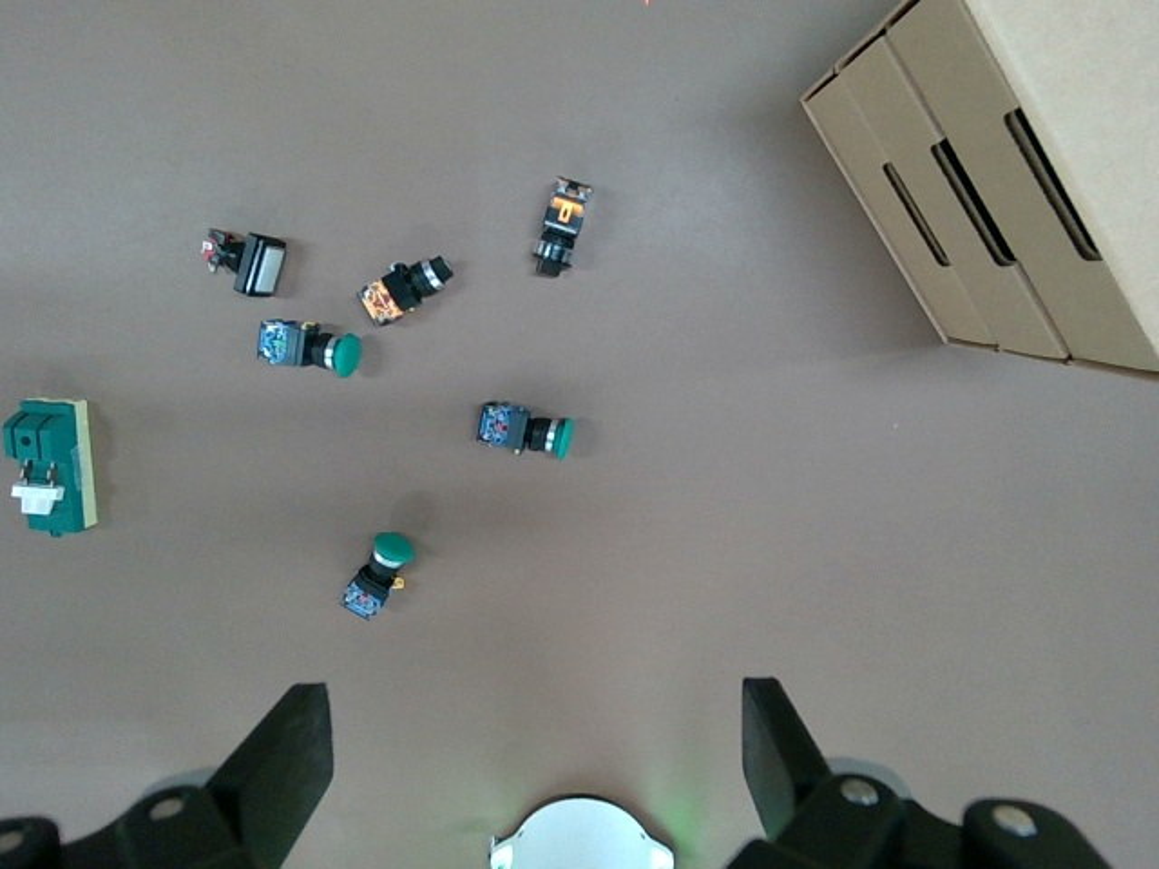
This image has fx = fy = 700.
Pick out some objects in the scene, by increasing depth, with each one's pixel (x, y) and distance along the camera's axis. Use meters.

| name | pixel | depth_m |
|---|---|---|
| beige drawer cabinet | [1004, 154] | 0.369 |
| teal plastic device | [49, 440] | 0.600 |

